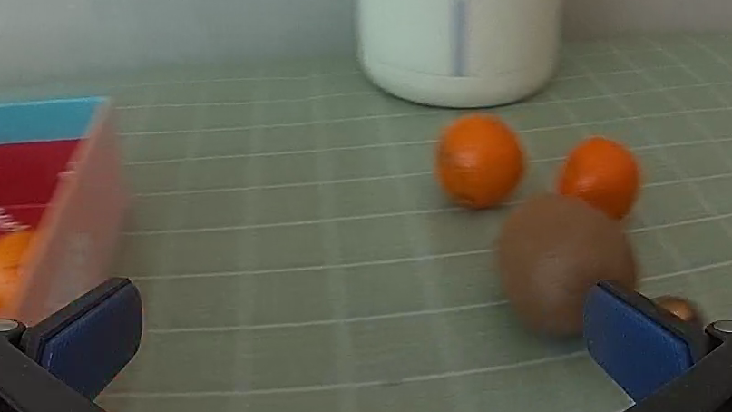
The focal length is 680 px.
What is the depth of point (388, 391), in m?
0.22
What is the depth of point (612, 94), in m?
0.41
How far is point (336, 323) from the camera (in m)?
0.25
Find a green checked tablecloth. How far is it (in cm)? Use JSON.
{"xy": [320, 220], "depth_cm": 31.0}
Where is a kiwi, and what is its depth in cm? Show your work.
Pixel: (564, 260)
Opposite edges: (508, 302), (612, 217)
Span in pixels = √((612 − 508)² + (302 − 217)²) = 134 px
Real span ≈ 4.8 cm
Distance = focal length × real span / span in pixels = 680 × 4.8 / 134 = 24.4 cm
